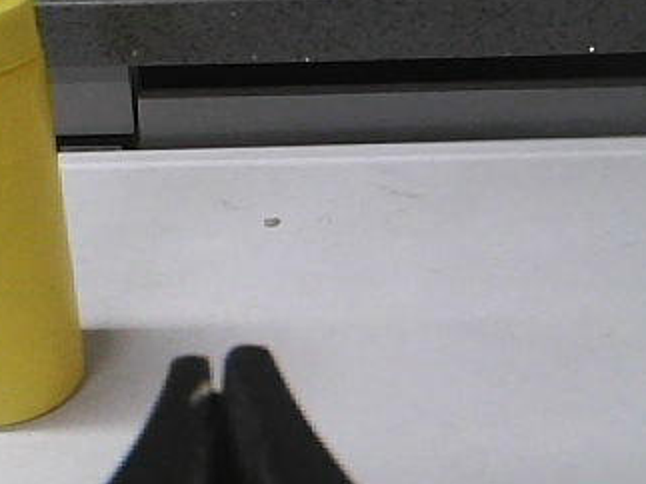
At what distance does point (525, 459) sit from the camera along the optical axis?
1.232 ft

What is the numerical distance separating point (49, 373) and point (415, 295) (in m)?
0.172

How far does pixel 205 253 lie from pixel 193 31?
0.137 m

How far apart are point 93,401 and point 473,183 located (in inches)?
10.07

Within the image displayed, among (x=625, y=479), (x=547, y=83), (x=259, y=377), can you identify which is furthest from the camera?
(x=547, y=83)

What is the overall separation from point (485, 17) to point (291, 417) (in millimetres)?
485

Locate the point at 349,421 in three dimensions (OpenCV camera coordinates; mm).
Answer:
(9, 68, 390)

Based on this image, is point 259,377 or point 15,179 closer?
point 259,377

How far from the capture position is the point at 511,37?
22.03 inches

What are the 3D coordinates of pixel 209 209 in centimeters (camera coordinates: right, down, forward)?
(-6.2, -1.8, 53.1)

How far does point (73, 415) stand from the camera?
1.275 ft

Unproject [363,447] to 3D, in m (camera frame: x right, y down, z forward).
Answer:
(0.014, 0.076, 0.379)

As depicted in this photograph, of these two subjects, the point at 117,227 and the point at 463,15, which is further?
the point at 463,15

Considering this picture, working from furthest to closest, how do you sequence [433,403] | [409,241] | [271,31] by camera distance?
[271,31] > [409,241] > [433,403]

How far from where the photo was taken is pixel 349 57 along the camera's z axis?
0.560 m

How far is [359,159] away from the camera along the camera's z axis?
0.582m

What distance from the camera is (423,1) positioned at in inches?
21.47

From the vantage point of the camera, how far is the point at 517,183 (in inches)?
21.88

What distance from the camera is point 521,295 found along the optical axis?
0.464 m

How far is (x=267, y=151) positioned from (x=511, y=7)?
0.161m

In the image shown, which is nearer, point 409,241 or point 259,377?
point 259,377

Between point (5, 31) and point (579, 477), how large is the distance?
0.824 feet

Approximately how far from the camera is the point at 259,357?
111 millimetres
